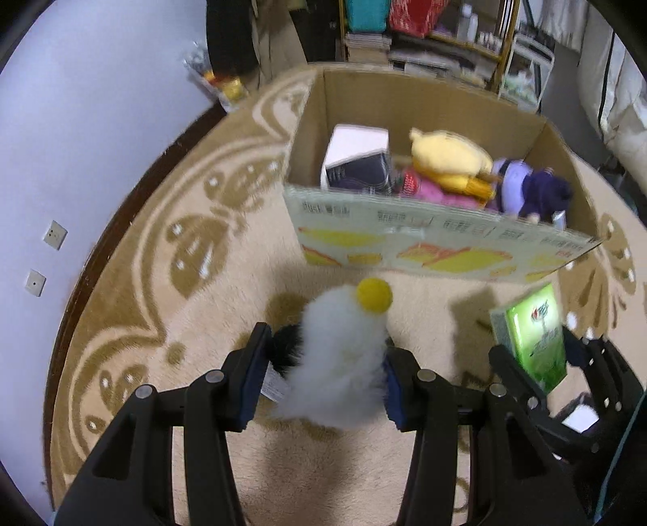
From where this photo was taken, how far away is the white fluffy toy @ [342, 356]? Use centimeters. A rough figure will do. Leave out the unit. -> 9
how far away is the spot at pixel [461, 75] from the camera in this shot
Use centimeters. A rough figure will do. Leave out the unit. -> 70
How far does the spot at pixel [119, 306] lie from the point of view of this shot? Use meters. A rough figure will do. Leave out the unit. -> 0.23
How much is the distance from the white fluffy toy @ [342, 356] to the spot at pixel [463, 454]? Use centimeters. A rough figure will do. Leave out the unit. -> 19
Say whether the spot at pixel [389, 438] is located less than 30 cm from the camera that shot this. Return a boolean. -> true
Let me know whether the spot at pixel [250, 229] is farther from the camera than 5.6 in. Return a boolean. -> true
